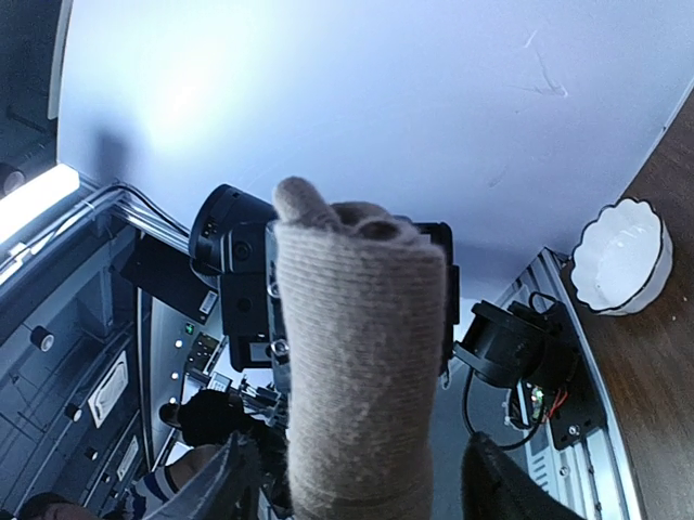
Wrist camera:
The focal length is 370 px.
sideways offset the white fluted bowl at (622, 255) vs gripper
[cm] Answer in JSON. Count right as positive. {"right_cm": 30.2}
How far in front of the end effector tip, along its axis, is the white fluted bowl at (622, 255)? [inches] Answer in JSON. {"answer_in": 9.8}
